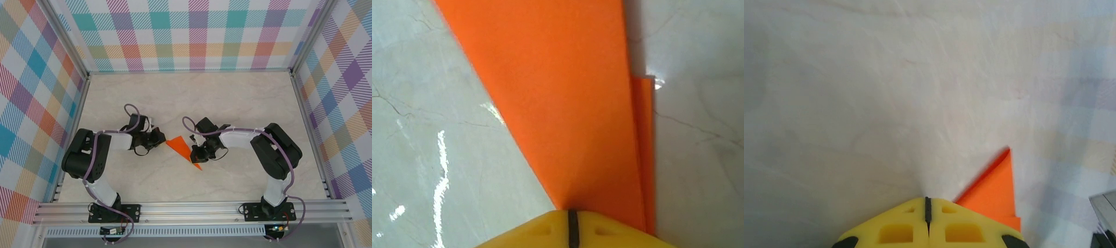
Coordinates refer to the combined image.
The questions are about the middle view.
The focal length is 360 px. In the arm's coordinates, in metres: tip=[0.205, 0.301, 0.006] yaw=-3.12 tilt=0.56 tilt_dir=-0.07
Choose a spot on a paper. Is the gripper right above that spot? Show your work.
Paper: pixel (547, 29)
Spot straight below the gripper: (579, 227)
Gap right in the image ≈ -0.006 m
Gap up in the image ≈ 0.051 m
Image right, in the arm's axes = (cos(yaw), sin(yaw)) = (cos(-3.12), sin(-3.12)) = (-1.000, -0.022)
Image up, in the arm's axes = (-sin(yaw), cos(yaw)) = (0.022, -1.000)
Move = gap right × image right + gap up × image up = -0.006 × (-1.000, -0.022) + 0.051 × (0.022, -1.000) = (0.007, -0.051) m
New position = tip + move = (0.205, 0.301) + (0.007, -0.051) = (0.212, 0.250) m
Length of the move = √(0.007² + (-0.051)²) = 0.051 m
Lined up (within 0.02 m)? 0.051 ≥ 0.02, so no
